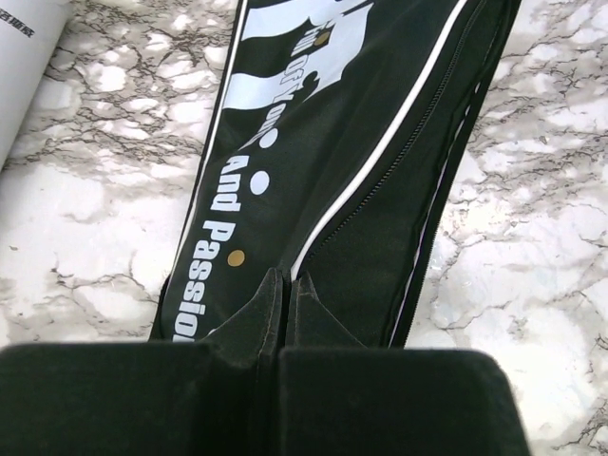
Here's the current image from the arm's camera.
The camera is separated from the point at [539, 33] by 290 millimetres.
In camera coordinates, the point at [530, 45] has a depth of 288 millimetres.
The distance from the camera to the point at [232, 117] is 272 millimetres.
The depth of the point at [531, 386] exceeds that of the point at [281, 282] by 122 millimetres.
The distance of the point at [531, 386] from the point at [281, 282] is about 221 millimetres.
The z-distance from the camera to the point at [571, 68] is 286 millimetres.
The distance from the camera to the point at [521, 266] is 263 millimetres.
